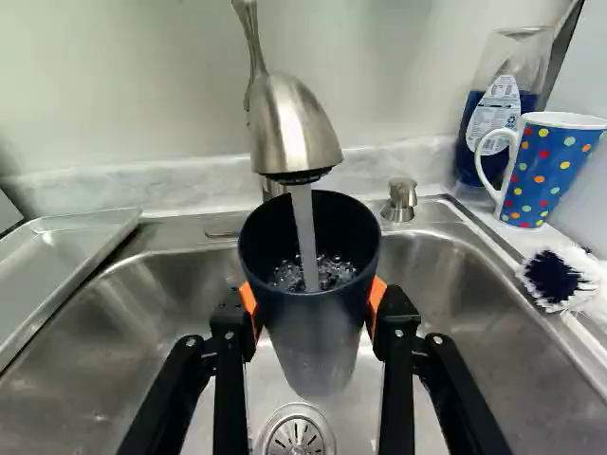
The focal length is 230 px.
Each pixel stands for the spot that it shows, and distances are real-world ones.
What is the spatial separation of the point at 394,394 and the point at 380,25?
1.444ft

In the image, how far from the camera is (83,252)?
0.348 m

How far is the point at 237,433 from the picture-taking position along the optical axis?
81mm

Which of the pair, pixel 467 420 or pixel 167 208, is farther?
pixel 167 208

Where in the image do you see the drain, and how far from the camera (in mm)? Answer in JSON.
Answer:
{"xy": [297, 438], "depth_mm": 327}

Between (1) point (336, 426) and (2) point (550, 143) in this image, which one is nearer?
(2) point (550, 143)

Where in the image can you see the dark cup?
(319, 332)

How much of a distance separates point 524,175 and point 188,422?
0.423 m

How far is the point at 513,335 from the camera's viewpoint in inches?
9.68

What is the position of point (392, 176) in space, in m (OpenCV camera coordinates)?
(0.150, -0.111, 0.429)

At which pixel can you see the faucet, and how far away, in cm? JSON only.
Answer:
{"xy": [291, 128], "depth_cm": 11.7}

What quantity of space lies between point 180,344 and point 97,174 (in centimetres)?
46.3

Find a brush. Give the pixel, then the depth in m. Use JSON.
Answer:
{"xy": [558, 277], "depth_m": 0.207}

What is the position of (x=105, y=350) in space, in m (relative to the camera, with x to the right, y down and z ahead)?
(-0.298, 0.165, 0.318)

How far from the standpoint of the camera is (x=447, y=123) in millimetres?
408

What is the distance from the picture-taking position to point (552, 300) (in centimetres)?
21.0

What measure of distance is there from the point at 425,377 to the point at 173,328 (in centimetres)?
44.4

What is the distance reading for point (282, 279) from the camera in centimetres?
14.5

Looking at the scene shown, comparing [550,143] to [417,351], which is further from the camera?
[550,143]

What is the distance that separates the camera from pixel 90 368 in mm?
295

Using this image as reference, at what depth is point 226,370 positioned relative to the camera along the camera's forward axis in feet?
0.344
